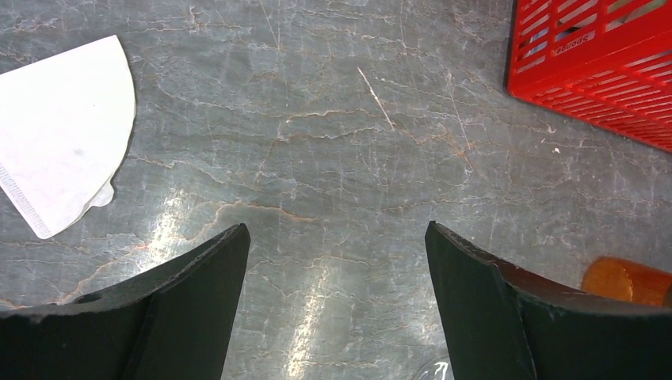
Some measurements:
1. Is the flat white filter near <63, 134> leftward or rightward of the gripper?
left
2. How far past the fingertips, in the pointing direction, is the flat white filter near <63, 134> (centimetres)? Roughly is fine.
11 centimetres
